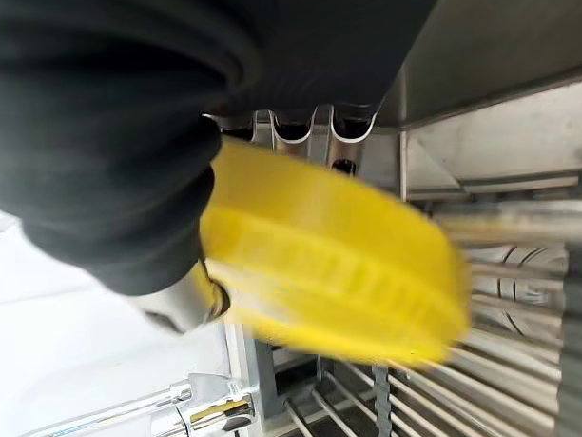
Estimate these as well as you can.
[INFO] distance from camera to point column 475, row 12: 12 cm.
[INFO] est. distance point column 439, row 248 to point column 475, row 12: 9 cm.
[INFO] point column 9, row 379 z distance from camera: 38 cm.
